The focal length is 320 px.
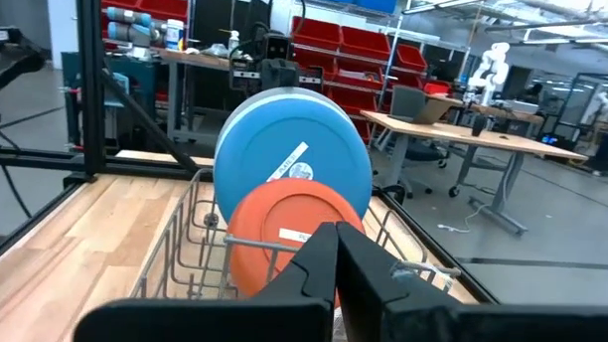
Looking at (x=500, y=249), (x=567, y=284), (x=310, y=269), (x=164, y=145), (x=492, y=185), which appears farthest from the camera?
(x=492, y=185)

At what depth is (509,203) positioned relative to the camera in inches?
136.03

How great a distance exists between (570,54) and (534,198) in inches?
100.34

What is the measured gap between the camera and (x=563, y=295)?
1.990 meters

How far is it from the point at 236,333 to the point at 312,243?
5.1 cm

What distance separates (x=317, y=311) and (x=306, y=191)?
39.9 cm

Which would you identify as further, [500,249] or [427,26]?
[427,26]

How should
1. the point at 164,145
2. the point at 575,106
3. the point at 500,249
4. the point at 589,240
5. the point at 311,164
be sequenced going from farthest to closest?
the point at 575,106
the point at 589,240
the point at 500,249
the point at 164,145
the point at 311,164

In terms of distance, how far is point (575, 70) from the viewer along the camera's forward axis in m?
4.742

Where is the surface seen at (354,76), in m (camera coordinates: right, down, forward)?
(0.565, -1.069, 3.629)

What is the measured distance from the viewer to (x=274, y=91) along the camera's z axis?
0.537 meters

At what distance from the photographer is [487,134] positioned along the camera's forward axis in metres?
2.862

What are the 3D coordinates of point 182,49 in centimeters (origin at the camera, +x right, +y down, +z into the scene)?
(-94.1, -93.9, 247.2)

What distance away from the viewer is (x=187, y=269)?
486 mm

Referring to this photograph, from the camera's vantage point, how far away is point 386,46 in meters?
3.631

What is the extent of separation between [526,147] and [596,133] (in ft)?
10.783

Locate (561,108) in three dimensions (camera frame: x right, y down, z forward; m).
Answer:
(3.918, -0.943, 4.839)

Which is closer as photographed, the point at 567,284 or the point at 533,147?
the point at 567,284

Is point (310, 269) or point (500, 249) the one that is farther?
point (500, 249)

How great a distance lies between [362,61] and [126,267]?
3.546 metres

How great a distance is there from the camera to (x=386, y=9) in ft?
11.252

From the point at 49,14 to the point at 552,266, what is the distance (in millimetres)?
6174

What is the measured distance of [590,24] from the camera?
15.132 feet
